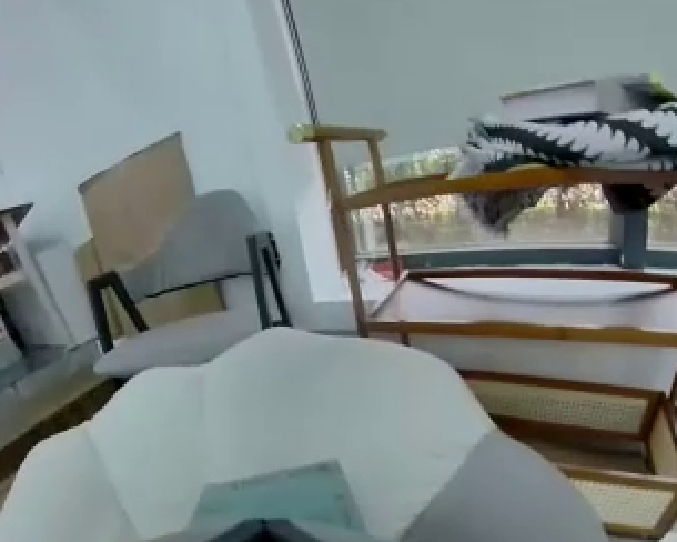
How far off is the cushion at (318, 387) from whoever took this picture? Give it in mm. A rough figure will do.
496 mm from the camera.
